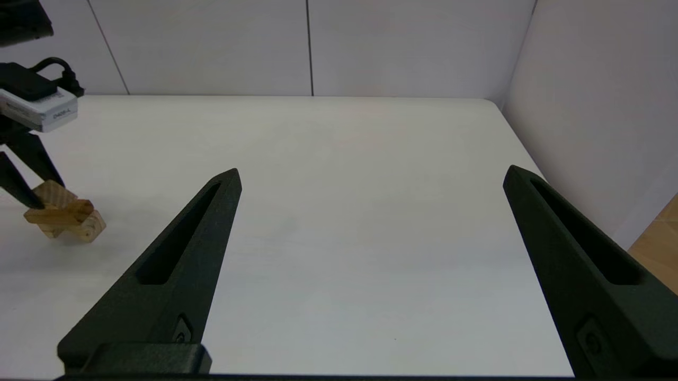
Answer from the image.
1. How far away from the viewer does the triangular building block at (53, 193) sit? In centimeters, please. Digits only.
36.6
2. If you measured straight from the chunky arched building block at (89, 230) to the thin rectangular building block at (60, 215) with a ruler, what would you get? In centimeters, please. Digits only.
3.2
3. Of the two, the point at (86, 128) and the chunky arched building block at (89, 230), which is closest to the camera?
chunky arched building block at (89, 230)
4. How much is the distance from the point at (174, 197) to the triangular building block at (53, 193)? In centimeters, please. Digits only.
12.5
5. What is the distance between the camera and the thin rectangular building block at (60, 215)? In centimeters, please. Digits only.
37.2
